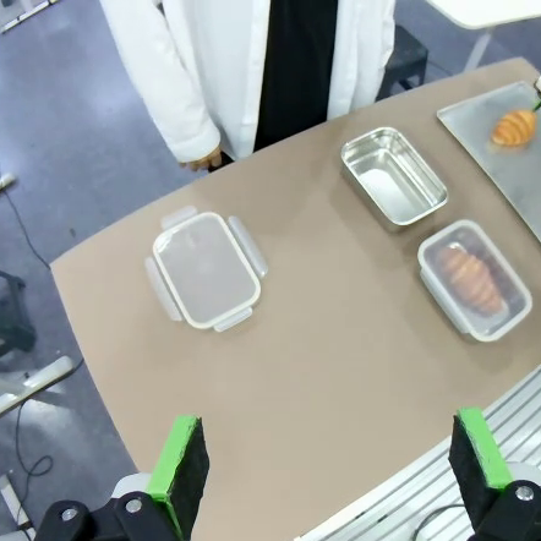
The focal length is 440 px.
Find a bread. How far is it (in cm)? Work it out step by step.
Pixel: (466, 274)
Edge pixels: (449, 246), (492, 314)
Size in the image = √((492 − 449)² + (314 − 246)²) = 80 px
Actual size ≈ 13.6 cm
Distance = focal length × actual size / size in the image = 440 × 13.6 / 80 = 74.8 cm
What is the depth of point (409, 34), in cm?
158.9
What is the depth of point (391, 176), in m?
0.794
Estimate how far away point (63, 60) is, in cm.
190.6
